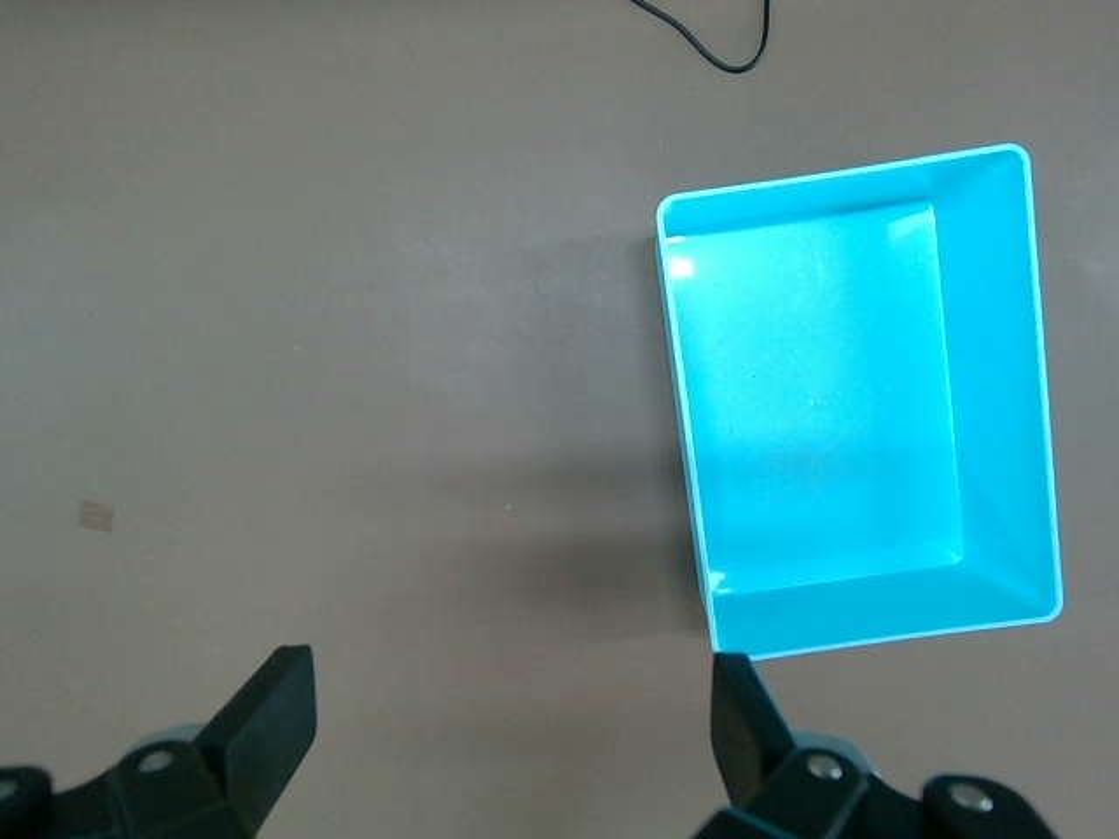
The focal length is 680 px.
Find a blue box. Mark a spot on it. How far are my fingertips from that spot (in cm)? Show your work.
Where the fingertips would meet: at (519, 668), depth ≈ 16.4 cm
Blue box: at (852, 313), depth ≈ 54.1 cm
Ahead = object depth − fingertip depth = 54.1 − 16.4 = 37.7 cm
Right of the fingertips ≈ 24.2 cm
Down from the fingertips ≈ -14.7 cm
Total distance = √(ahead² + right² + down²) = √(37.7² + 24.2² + (-14.7)²) = 47.1 cm
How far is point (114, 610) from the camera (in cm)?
58.0
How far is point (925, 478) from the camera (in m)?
0.553
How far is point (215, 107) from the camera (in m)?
0.536
